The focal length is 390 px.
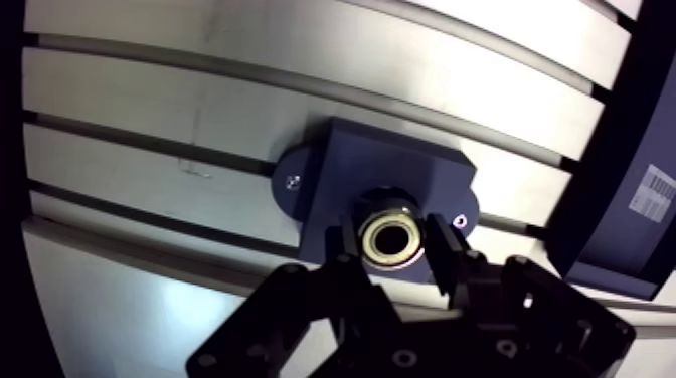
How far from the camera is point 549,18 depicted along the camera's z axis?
0.547ft

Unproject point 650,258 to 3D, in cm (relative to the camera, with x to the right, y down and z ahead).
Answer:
(27.0, 5.4, 23.1)

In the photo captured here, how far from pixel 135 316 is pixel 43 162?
0.409ft

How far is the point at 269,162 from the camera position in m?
0.211

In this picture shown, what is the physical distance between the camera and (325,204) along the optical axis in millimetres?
189

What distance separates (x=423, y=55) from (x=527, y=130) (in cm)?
7.6

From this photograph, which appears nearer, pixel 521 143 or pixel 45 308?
pixel 521 143

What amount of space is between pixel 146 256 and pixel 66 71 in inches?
4.98

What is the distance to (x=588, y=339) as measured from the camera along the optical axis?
9.2 cm

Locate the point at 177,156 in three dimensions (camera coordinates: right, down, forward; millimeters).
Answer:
(-81, -21, 205)

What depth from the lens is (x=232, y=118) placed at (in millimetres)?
195

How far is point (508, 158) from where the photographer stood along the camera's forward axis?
20.4 cm

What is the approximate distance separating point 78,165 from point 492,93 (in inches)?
9.67

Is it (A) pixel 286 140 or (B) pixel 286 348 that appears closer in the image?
(B) pixel 286 348

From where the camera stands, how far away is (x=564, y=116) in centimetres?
19.1

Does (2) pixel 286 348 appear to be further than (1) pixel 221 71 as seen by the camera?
No

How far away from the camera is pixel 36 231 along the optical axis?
21.5 centimetres
